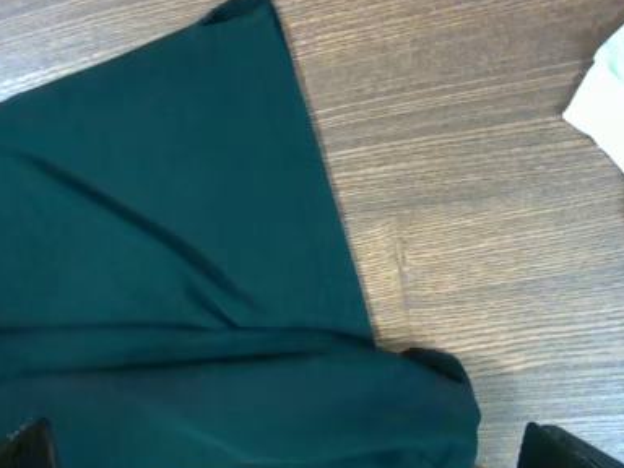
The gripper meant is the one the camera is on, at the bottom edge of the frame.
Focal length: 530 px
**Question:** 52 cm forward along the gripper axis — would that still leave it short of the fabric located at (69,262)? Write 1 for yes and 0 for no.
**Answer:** 0

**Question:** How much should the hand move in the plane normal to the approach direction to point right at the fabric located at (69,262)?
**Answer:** Left: 16 cm, down: 8 cm.

